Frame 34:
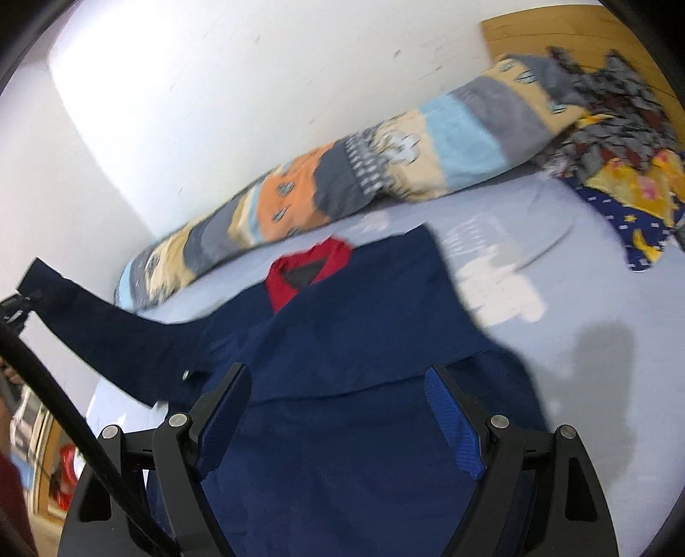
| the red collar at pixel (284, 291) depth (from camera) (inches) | 19.8 |
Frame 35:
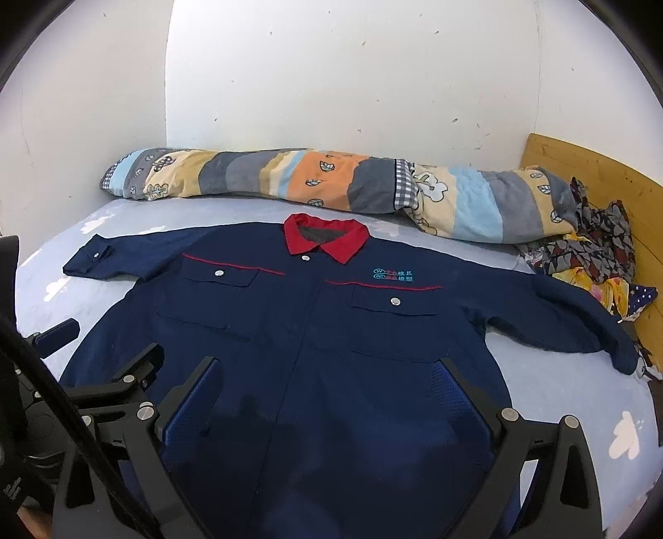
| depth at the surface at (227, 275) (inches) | 16.2 |
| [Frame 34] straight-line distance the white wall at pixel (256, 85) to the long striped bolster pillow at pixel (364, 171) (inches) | 30.6 |
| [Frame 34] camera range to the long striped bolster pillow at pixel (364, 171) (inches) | 19.2 |
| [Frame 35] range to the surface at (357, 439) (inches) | 8.5 |
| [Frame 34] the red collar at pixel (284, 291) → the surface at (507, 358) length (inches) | 15.8 |
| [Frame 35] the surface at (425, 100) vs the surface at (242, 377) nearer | surface at (242, 377) |
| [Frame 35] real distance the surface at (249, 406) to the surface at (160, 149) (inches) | 44.0 |
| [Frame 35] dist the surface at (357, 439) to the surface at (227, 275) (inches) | 12.9 |
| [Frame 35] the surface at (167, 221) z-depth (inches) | 23.9 |
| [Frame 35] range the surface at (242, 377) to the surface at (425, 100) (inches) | 49.0 |
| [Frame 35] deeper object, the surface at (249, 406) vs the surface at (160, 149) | surface at (160, 149) |
